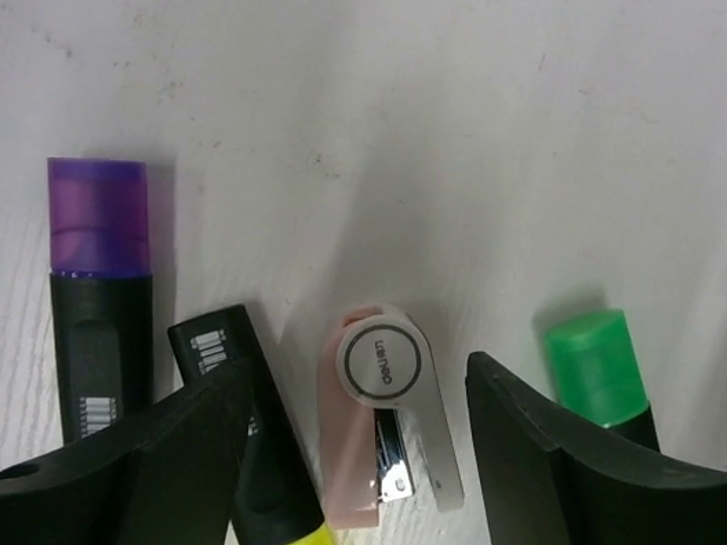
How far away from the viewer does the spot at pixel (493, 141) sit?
0.169m
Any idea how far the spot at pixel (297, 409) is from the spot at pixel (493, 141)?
0.104m
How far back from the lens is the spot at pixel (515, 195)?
0.171m
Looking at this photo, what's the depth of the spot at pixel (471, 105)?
0.168m
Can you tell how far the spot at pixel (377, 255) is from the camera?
0.170m
